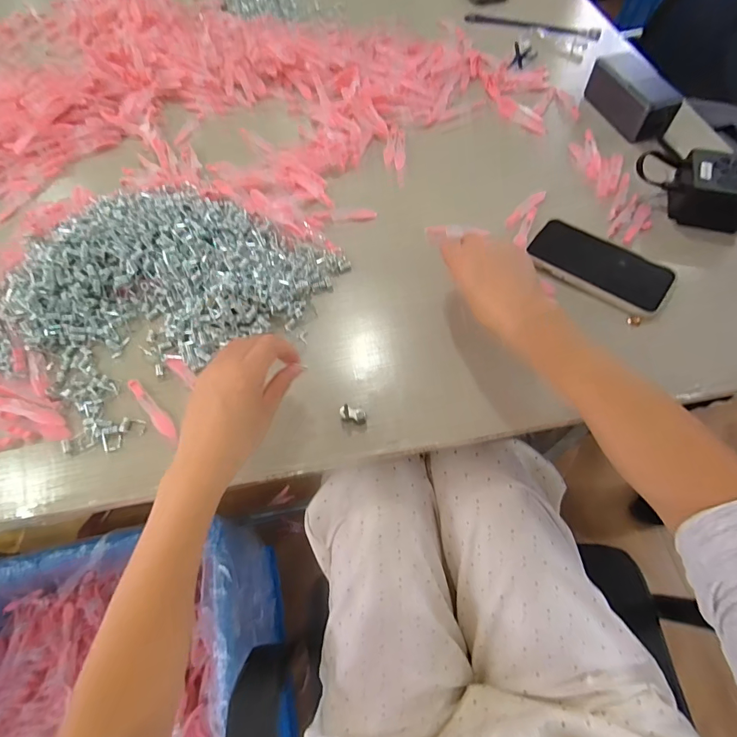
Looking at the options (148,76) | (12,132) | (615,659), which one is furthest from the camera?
(148,76)

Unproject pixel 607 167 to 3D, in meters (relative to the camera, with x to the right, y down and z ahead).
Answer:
(0.292, -0.245, 0.513)

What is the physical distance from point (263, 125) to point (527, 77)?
0.390m

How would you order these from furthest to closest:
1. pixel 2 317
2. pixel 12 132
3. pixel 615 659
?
pixel 12 132
pixel 2 317
pixel 615 659

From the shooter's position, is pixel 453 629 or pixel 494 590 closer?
pixel 494 590

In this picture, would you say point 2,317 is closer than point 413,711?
No

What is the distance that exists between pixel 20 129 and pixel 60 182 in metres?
0.083

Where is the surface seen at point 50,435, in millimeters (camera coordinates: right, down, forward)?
(-301, 64, 398)

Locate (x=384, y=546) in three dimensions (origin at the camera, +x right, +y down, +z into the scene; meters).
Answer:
(0.015, 0.167, 0.395)

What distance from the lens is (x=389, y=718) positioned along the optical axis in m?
0.391

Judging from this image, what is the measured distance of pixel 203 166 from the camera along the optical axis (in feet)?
1.869

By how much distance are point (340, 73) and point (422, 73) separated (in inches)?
4.80

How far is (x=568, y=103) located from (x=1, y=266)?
2.469 feet

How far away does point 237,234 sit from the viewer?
1.603ft

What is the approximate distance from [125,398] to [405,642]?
0.357 m

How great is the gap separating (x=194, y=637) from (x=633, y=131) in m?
0.961

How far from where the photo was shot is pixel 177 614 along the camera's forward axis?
0.944 ft

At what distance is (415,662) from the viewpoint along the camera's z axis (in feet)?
1.300

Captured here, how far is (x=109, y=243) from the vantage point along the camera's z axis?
18.11 inches

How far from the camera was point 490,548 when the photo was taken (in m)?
0.401

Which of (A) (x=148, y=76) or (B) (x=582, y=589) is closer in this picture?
(B) (x=582, y=589)

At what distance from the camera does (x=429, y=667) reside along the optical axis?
0.403 m

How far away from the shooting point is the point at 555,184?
515 millimetres
